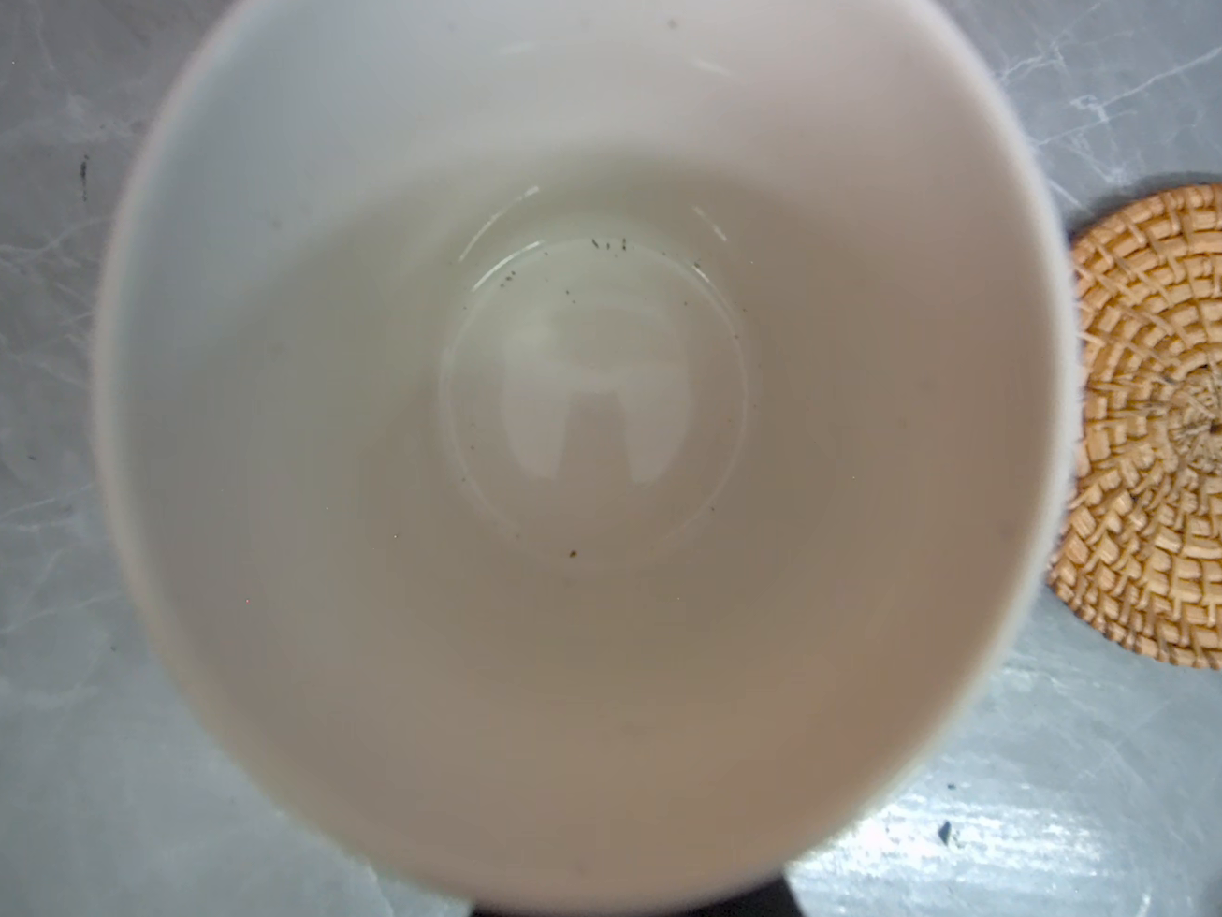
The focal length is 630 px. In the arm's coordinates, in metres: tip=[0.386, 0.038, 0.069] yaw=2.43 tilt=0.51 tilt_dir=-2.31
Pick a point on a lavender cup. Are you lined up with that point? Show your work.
Lavender cup: pixel (584, 376)
Where the gripper would land: (623, 620)
Error right in the picture: about -0.009 m
Error up in the picture: about 0.053 m
Picture right, in the arm's axes = (cos(yaw), sin(yaw)) = (cos(2.43), sin(2.43)) = (-0.757, 0.653)
Picture up, in the arm's axes = (-sin(yaw), cos(yaw)) = (-0.653, -0.757)
Move = error right * picture right + error up * picture up = -0.009 * (-0.757, 0.653) + 0.053 * (-0.653, -0.757) = (-0.028, -0.046) m
New position = tip + move = (0.386, 0.038) + (-0.028, -0.046) = (0.358, -0.008) m
Distance to move = sqrt((-0.028)^2 + (-0.046)^2) = 0.054 m
Lined up (within 0.02 m)? 0.054 >= 0.02, so no
